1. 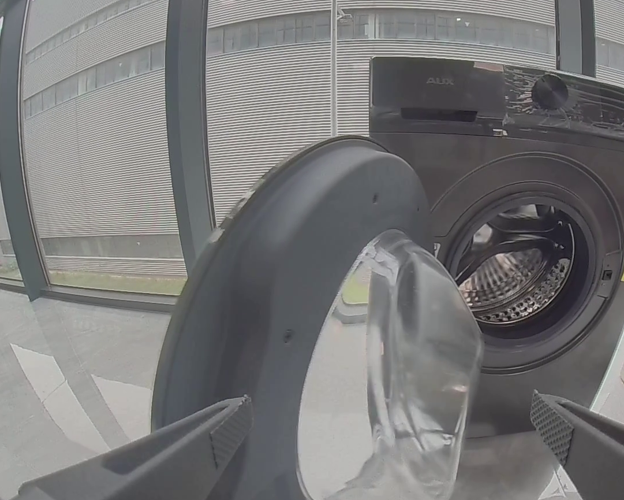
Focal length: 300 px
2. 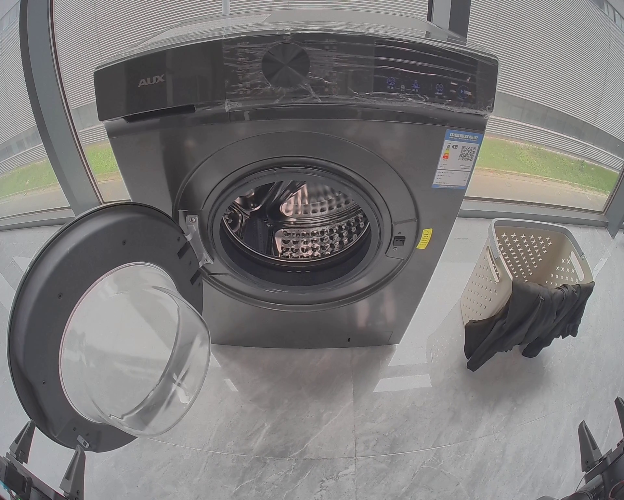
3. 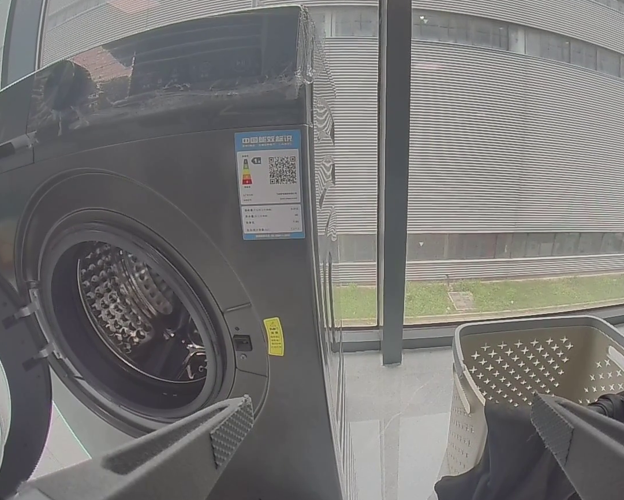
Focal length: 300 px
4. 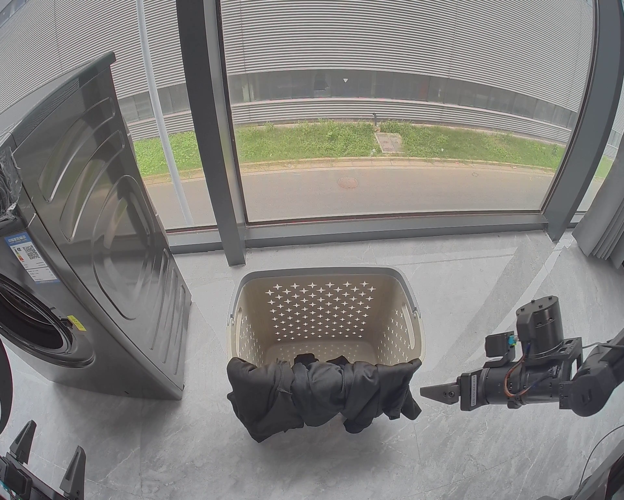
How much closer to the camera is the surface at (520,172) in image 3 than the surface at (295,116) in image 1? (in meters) 0.263 metres.
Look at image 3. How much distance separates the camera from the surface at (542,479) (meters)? About 0.281 metres.
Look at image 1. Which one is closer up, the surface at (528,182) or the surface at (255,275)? The surface at (255,275).
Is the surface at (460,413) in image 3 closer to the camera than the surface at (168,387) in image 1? Nope.
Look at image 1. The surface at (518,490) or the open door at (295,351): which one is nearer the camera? The open door at (295,351).
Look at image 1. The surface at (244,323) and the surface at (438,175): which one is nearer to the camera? The surface at (244,323).
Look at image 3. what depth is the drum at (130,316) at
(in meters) About 0.514 metres.
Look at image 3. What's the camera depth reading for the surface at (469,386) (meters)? About 0.400 metres.
